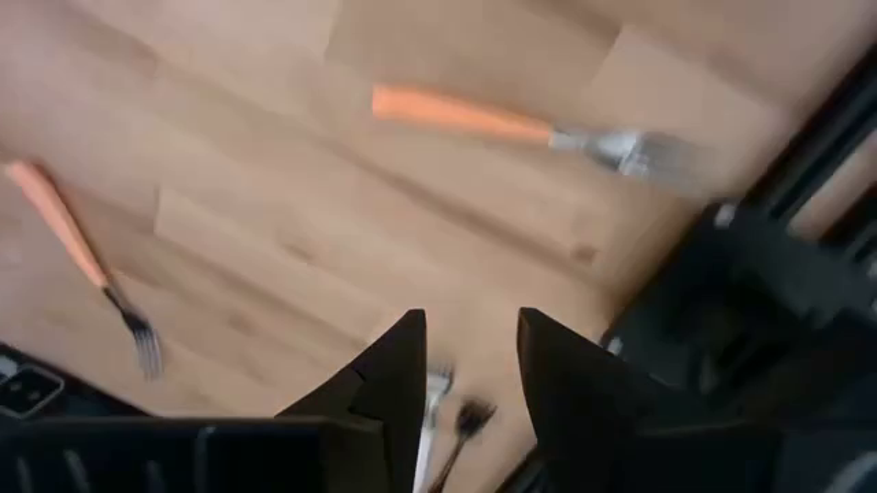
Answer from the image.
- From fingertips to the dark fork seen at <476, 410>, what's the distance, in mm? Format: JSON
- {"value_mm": 279}
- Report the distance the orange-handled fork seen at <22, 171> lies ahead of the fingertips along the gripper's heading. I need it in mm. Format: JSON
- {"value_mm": 242}
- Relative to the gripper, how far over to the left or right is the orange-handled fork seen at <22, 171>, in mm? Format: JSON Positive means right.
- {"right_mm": -327}
